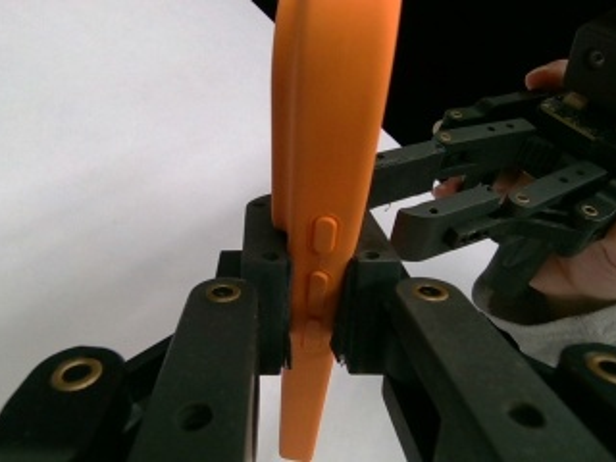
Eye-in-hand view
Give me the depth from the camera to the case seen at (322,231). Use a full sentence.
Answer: Looking through the camera, the case seen at (322,231) is about 82 millimeters away.
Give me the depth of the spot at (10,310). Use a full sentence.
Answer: Looking through the camera, the spot at (10,310) is about 183 millimeters away.
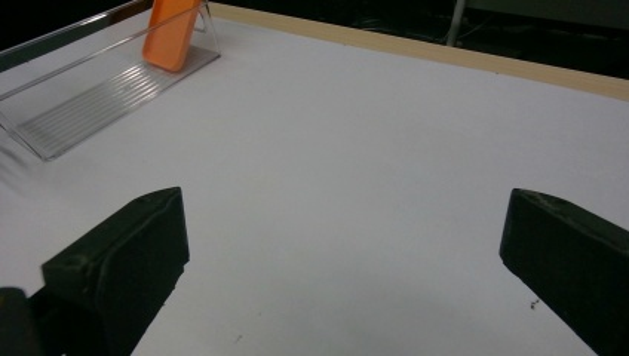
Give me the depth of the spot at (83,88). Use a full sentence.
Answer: Looking through the camera, the spot at (83,88) is about 415 millimeters away.
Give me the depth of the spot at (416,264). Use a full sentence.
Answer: Looking through the camera, the spot at (416,264) is about 229 millimeters away.
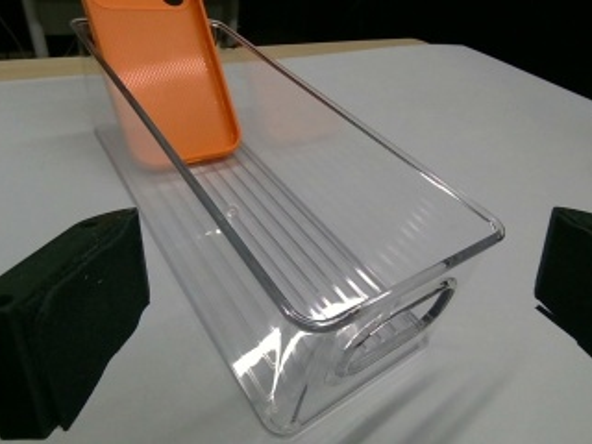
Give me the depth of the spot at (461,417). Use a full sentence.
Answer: Looking through the camera, the spot at (461,417) is about 162 millimeters away.
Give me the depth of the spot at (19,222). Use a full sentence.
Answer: Looking through the camera, the spot at (19,222) is about 210 millimeters away.
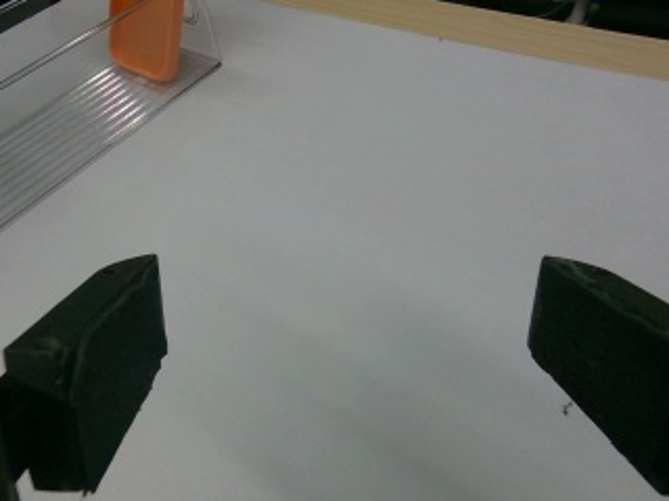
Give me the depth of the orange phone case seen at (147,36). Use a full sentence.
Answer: Looking through the camera, the orange phone case seen at (147,36) is about 329 millimeters away.
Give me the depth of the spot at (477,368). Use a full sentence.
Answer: Looking through the camera, the spot at (477,368) is about 203 millimeters away.
